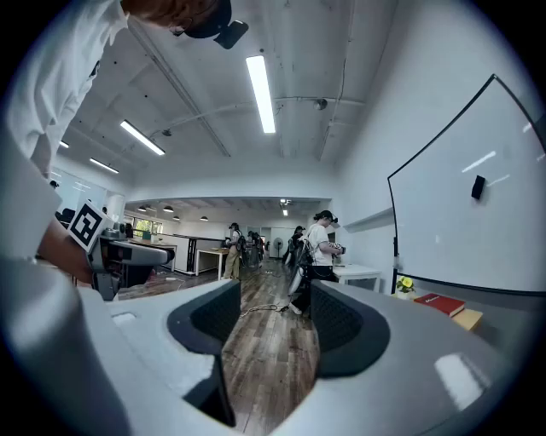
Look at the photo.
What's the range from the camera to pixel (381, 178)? ~128.3 centimeters
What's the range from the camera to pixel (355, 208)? ~204.0 centimeters
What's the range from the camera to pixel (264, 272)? ~450.3 centimeters
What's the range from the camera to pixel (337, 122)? ~174.9 centimeters
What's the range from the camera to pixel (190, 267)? ~302.3 centimeters
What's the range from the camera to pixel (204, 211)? ~495.6 centimeters
